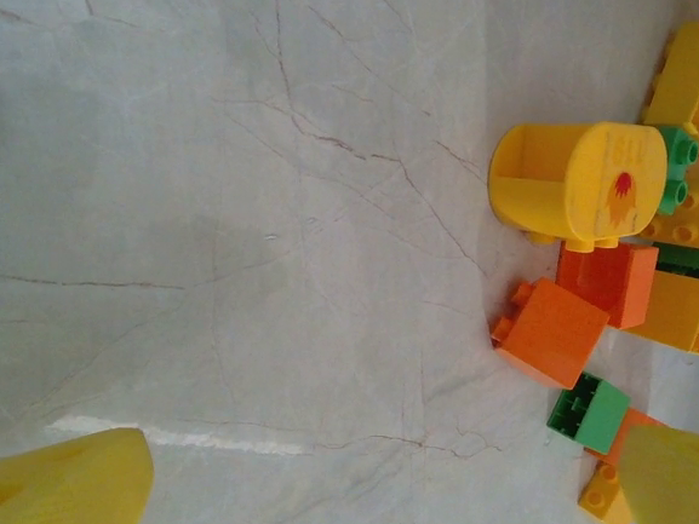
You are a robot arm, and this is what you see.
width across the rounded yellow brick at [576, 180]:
4 centimetres
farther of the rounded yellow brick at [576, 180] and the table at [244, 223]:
the rounded yellow brick
